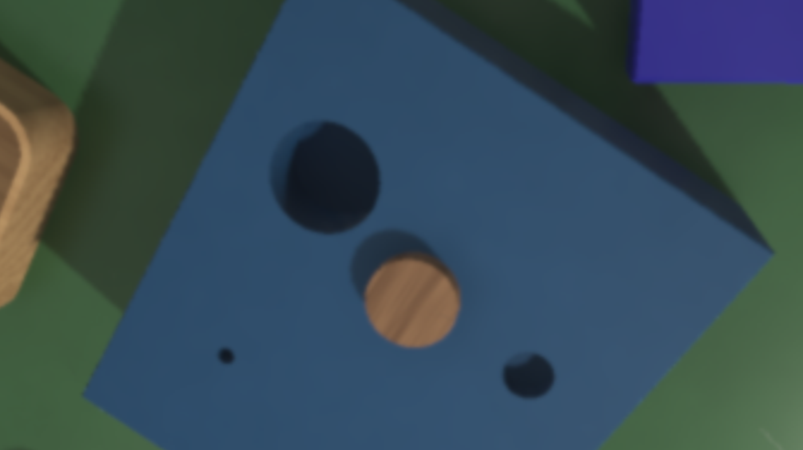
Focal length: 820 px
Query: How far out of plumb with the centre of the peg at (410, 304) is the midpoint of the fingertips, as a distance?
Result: Approx. 18 mm
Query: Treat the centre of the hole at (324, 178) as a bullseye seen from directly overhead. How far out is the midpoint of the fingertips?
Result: Approx. 54 mm
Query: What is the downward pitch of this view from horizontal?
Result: Approx. 70 degrees
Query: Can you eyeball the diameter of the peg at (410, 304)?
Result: Approx. 26 mm
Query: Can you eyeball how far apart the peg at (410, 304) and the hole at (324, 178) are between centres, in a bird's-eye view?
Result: Approx. 41 mm
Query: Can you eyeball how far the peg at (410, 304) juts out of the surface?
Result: Approx. 7 mm
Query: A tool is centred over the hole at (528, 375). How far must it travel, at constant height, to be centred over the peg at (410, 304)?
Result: Approx. 39 mm
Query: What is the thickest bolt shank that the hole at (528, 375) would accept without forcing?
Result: Approx. 15 mm
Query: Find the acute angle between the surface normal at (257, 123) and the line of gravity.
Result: Approx. 0 degrees
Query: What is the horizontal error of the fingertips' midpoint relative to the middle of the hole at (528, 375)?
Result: Approx. 26 mm
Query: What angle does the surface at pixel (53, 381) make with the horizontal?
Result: Approx. 0 degrees
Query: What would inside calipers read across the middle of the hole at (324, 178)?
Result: Approx. 32 mm
